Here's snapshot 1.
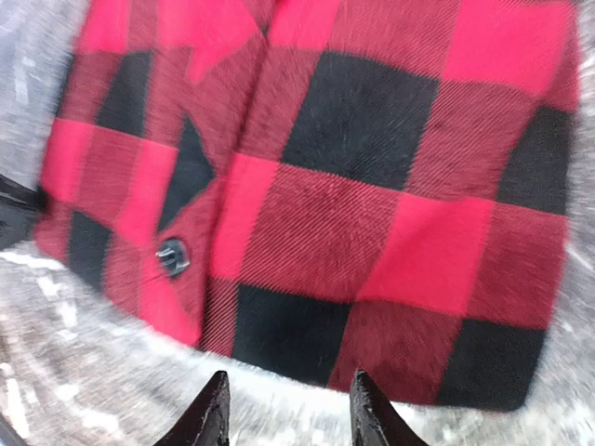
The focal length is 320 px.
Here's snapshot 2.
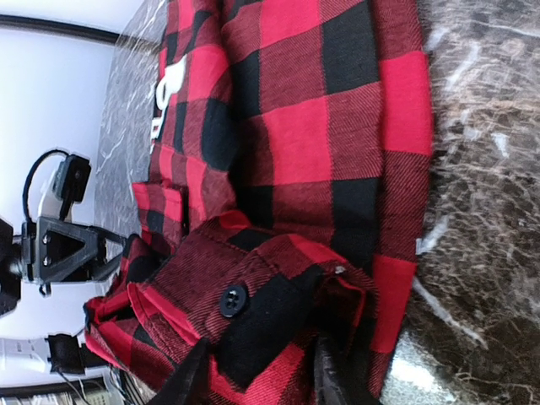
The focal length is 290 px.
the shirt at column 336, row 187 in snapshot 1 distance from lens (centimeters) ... 9.6
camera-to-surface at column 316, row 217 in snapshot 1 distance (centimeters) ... 9.7
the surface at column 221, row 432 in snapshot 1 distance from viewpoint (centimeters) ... 8.0
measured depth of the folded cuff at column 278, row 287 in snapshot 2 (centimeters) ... 9.3
